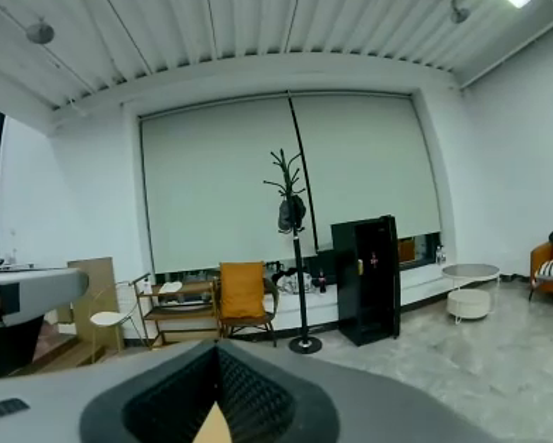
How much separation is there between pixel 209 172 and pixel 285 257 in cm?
116.7

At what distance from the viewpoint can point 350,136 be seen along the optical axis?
94.05 inches

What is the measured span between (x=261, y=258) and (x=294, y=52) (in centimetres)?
222.2

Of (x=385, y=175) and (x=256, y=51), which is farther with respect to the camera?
(x=385, y=175)

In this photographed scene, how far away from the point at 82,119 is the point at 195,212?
1810mm

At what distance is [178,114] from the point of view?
208.1 cm

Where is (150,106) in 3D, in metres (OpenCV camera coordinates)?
(-1.315, -1.318, 1.927)

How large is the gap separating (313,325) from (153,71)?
3.092 meters

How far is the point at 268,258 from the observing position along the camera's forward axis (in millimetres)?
2148

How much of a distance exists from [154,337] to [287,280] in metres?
1.453

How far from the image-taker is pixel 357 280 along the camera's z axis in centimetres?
172.0

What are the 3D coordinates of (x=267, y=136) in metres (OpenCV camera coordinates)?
(-0.071, -0.907, 2.226)

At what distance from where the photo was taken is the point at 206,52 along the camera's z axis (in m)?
1.797

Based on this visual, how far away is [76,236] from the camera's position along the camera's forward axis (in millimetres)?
1605

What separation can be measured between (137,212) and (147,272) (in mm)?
625

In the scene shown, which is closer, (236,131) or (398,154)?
(236,131)

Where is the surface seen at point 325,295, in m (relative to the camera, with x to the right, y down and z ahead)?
(0.498, 0.718, 2.090)

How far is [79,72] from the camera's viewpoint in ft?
4.288

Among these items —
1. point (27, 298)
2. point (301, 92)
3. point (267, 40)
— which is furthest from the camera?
point (301, 92)

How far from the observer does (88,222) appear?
1.644 metres

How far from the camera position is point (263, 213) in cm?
216.5

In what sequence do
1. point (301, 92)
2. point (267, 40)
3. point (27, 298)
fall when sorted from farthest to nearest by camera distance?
point (301, 92), point (267, 40), point (27, 298)
